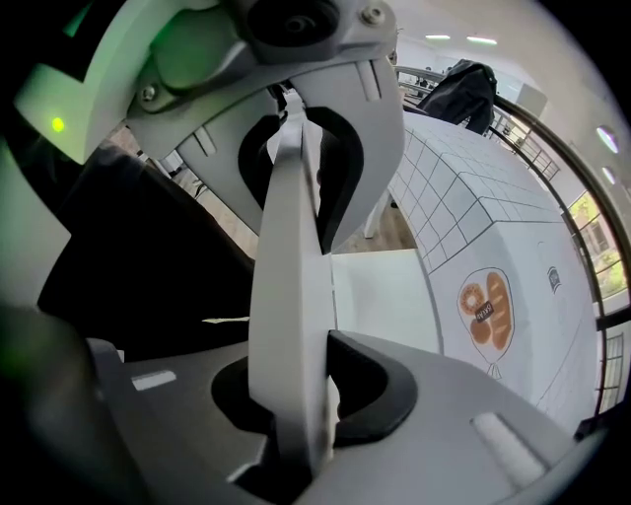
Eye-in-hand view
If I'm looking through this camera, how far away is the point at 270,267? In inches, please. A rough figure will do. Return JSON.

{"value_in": 2}

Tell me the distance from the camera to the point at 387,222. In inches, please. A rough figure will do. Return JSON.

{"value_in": 40}

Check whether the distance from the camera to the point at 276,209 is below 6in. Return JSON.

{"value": true}

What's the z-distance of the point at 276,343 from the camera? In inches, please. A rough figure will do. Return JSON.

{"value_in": 2}

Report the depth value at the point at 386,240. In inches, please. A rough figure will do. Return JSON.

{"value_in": 37}

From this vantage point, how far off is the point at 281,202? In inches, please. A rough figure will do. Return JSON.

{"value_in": 3}

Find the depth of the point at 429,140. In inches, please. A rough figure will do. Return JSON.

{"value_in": 10}

